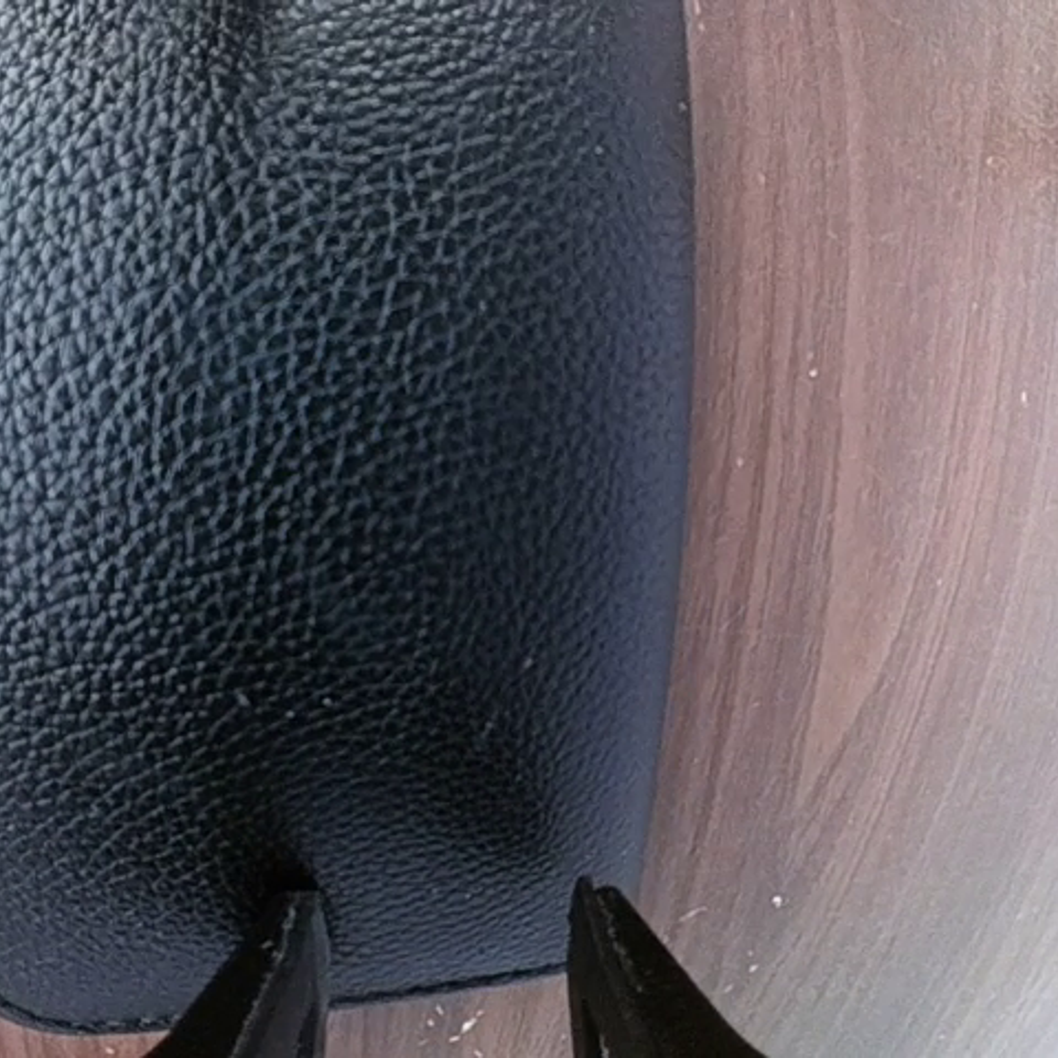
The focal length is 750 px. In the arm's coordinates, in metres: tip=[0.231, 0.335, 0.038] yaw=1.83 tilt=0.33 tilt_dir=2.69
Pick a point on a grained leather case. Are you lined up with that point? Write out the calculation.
Grained leather case: at (250, 342)
Going straight down, the gripper lands at: (420, 856)
Offset right in the picture ≈ -0.020 m
Offset up in the picture ≈ 0.078 m
Picture right, in the arm's axes = (cos(yaw), sin(yaw)) = (cos(1.83), sin(1.83)) = (-0.256, 0.967)
Picture up, in the arm's axes = (-sin(yaw), cos(yaw)) = (-0.967, -0.256)
Move = offset right × picture right + offset up × picture up = -0.020 × (-0.256, 0.967) + 0.078 × (-0.967, -0.256) = (-0.070, -0.039) m
New position = tip + move = (0.231, 0.335) + (-0.070, -0.039) = (0.161, 0.296) m
Distance to move = √((-0.070)² + (-0.039)²) = 0.080 m
Lined up (within 0.02 m)? 0.080 ≥ 0.02, so no
